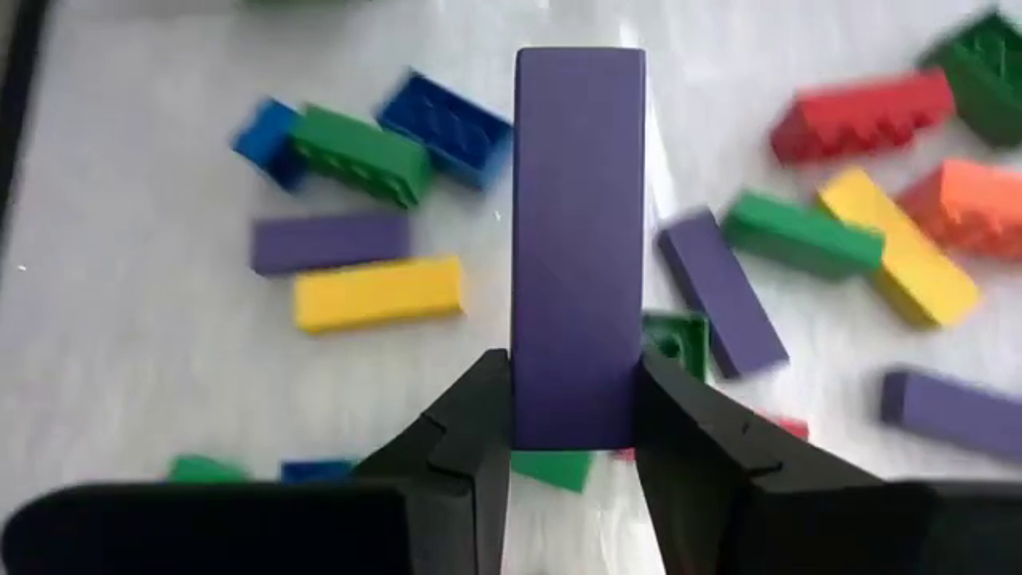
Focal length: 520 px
If the long purple block @ [580, 85] should be pushed toward the long green block @ [368, 157], do the fingers go on its left or right side in the camera image?
Answer:
Right
Would pushing the long purple block @ [580, 85] to the right, as seen from the camera, move it toward the long green block @ [368, 157]?
Answer:
No
Is `depth(the blue block @ [463, 134]) - depth(the long purple block @ [580, 85])` negative or positive?
Answer:
Positive
